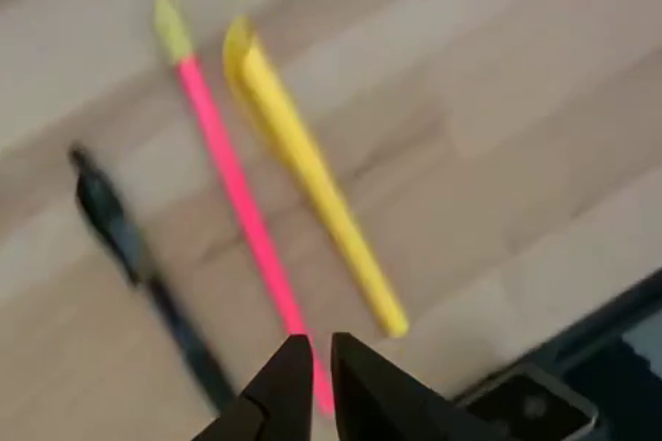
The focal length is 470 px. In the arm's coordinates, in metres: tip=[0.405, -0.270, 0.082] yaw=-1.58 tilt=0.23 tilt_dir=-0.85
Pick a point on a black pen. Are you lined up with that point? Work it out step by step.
Black pen: pixel (112, 224)
Spot straight below the gripper: (262, 271)
Gap right in the image ≈ -0.057 m
Gap up in the image ≈ 0.021 m
Image right, in the arm's axes = (cos(yaw), sin(yaw)) = (cos(-1.58), sin(-1.58)) = (-0.009, -1.000)
Image up, in the arm's axes = (-sin(yaw), cos(yaw)) = (1.000, -0.009)
Move = gap right × image right + gap up × image up = -0.057 × (-0.009, -1.000) + 0.021 × (1.000, -0.009) = (0.022, 0.057) m
Target = tip + move = (0.405, -0.270) + (0.022, 0.057) = (0.427, -0.213) m
Length of the move = √(0.022² + 0.057²) = 0.061 m
Lined up (within 0.02 m)? 0.061 ≥ 0.02, so no
